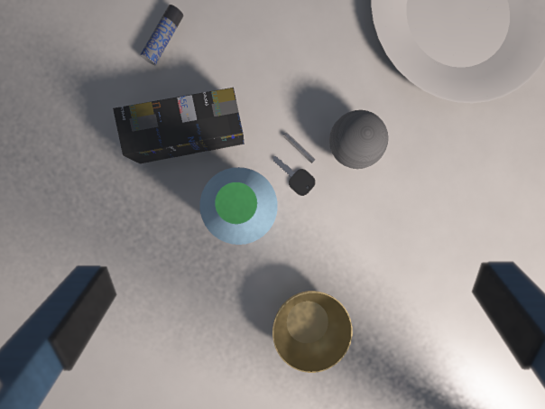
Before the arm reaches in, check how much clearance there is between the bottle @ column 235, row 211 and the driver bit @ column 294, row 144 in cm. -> around 6.2 cm
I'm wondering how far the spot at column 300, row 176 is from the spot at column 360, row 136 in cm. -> around 8.6 cm
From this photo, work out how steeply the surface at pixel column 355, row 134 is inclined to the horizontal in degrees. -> around 22 deg
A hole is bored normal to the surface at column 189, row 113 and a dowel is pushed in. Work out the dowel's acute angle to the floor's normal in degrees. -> around 0 deg
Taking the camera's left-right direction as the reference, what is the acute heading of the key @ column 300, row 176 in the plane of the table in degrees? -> around 42 deg
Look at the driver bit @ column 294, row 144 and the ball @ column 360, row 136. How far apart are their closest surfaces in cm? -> around 2.2 cm
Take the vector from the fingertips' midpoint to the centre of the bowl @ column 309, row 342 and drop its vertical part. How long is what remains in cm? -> around 11.5 cm
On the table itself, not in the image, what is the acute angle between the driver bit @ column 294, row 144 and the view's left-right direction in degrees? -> around 43 deg
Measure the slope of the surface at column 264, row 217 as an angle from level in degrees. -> around 57 deg
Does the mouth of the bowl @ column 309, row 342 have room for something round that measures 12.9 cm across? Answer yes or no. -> no
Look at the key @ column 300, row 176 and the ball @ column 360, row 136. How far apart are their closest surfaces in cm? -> around 3.4 cm
